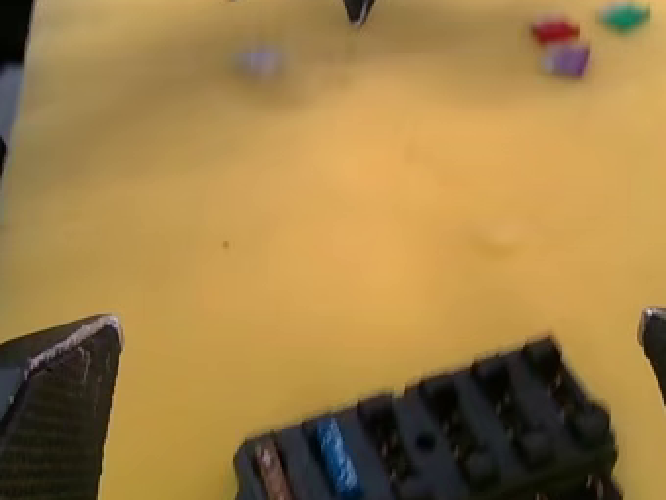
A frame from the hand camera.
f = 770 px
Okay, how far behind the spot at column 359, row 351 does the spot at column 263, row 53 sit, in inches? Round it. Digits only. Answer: 4
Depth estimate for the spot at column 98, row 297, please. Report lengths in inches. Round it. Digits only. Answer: 11
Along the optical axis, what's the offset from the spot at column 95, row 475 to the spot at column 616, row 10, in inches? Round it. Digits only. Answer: 10
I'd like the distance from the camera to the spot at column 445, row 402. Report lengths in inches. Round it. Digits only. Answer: 8
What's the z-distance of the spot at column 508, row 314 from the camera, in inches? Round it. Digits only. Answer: 10
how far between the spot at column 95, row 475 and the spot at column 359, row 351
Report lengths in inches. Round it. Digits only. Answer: 6
